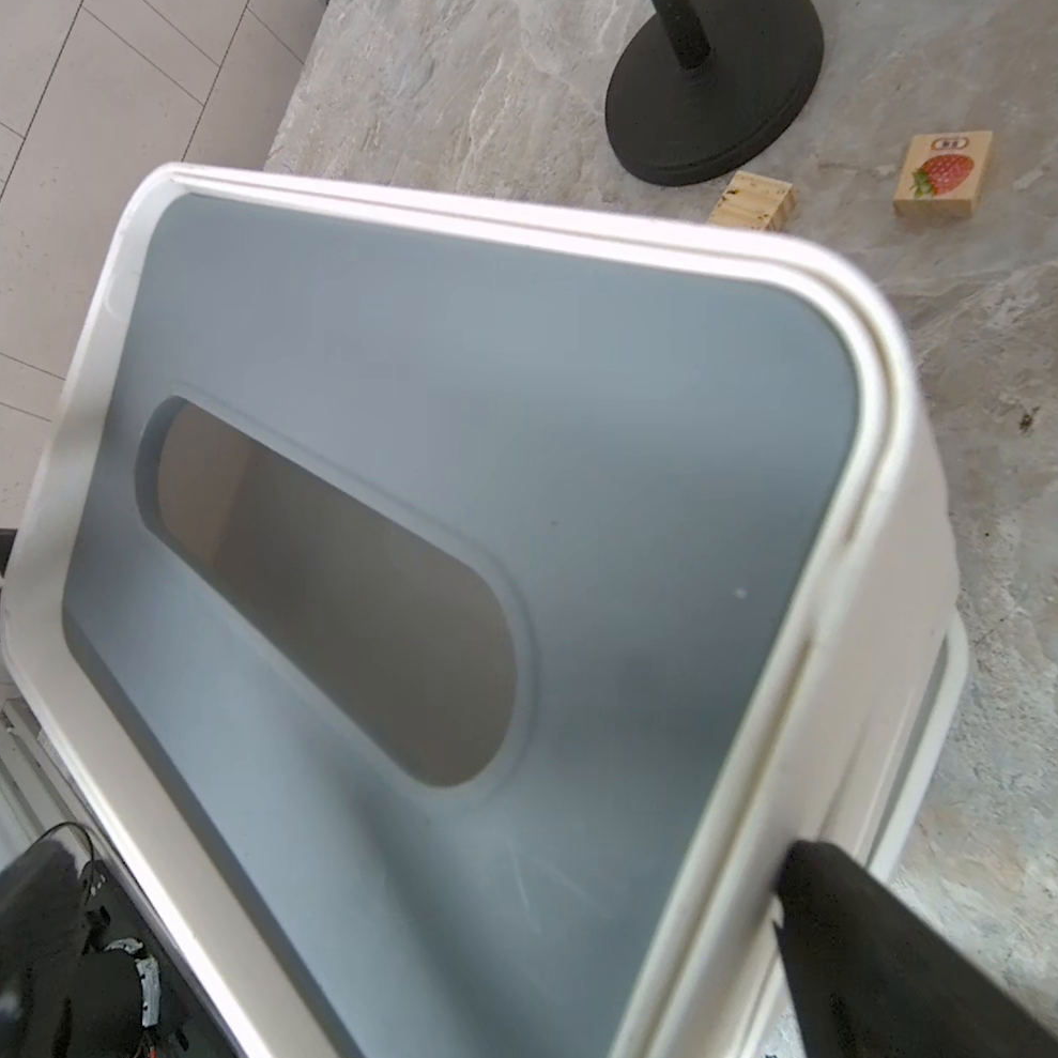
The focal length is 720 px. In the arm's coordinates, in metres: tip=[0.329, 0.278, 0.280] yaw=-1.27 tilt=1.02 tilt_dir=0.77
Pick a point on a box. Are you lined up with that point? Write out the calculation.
Box: at (489, 223)
Where the gripper would land if lowered vertically: (502, 863)
Gap right in the picture: about 0.012 m
Gap up in the picture: about 0.093 m
Picture right, in the arm's axes = (cos(yaw), sin(yaw)) = (cos(-1.27), sin(-1.27)) = (0.296, -0.955)
Picture up, in the arm's axes = (-sin(yaw), cos(yaw)) = (0.955, 0.296)
Move = gap right * picture right + gap up * picture up = 0.012 * (0.296, -0.955) + 0.093 * (0.955, 0.296) = (0.092, 0.016) m
New position = tip + move = (0.329, 0.278) + (0.092, 0.016) = (0.421, 0.294) m
Length of the move = sqrt(0.092^2 + 0.016^2) = 0.093 m
Lined up (within 0.02 m)? 0.093 >= 0.02, so no
